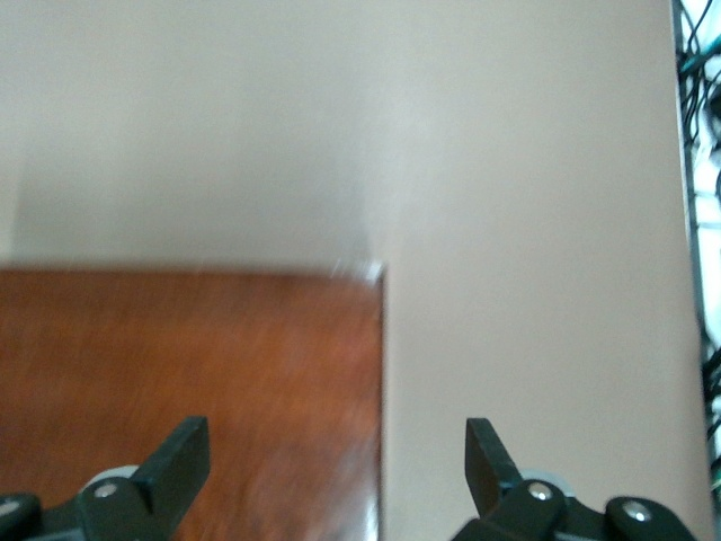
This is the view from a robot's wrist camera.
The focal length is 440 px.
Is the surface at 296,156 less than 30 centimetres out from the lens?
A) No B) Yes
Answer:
A
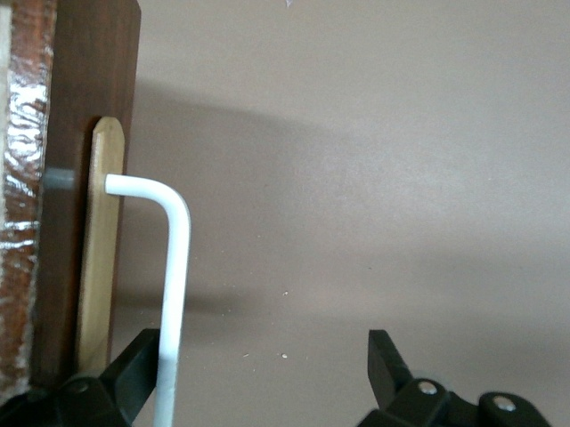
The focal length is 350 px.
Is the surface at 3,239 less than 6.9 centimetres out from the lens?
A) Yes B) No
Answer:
B
